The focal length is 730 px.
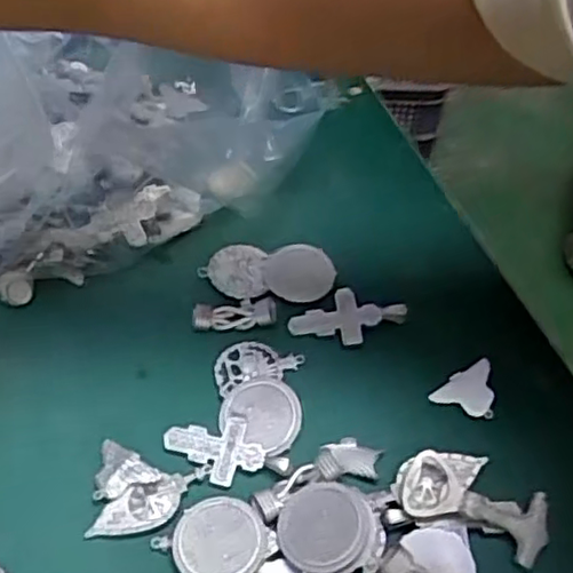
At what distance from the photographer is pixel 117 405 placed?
38.3 cm

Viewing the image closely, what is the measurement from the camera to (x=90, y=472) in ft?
1.188

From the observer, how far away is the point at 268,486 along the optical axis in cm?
35.2

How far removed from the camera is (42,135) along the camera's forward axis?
41.0 centimetres

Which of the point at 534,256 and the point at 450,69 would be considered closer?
the point at 450,69

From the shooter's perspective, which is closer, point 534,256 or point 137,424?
point 137,424

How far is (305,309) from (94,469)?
13.7cm

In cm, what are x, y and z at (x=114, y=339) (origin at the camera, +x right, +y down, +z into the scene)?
(-9.4, 2.9, 40.3)

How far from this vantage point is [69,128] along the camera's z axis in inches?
16.39

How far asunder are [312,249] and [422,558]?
180mm

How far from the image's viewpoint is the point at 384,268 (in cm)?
42.1

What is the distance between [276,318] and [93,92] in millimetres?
169

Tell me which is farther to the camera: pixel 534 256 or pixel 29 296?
pixel 534 256

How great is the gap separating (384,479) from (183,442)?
3.90 inches

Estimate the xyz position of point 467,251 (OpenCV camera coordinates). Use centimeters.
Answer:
(10.6, -2.1, 42.9)

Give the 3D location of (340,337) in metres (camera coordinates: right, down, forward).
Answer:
(0.029, 0.028, 0.394)

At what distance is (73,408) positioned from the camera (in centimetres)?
38.1

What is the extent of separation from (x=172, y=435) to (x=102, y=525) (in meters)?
0.051

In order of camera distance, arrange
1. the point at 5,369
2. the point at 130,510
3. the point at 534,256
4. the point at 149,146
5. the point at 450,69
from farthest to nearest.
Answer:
the point at 534,256
the point at 149,146
the point at 5,369
the point at 130,510
the point at 450,69

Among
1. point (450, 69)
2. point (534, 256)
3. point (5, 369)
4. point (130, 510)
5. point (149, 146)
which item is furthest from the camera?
point (534, 256)

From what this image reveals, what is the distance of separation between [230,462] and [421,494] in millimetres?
91

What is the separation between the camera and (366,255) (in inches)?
16.81

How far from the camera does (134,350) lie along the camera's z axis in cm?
39.8
